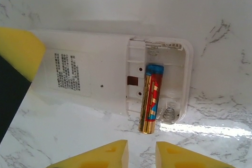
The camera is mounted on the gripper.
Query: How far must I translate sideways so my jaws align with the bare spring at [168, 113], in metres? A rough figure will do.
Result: It comes to 0.02 meters right.
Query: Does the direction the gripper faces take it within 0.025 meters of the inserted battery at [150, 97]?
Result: Yes.
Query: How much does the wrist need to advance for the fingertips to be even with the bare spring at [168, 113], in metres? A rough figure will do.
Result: 0.03 meters ahead.
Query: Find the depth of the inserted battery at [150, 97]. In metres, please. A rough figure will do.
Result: I'd estimate 0.11 meters.
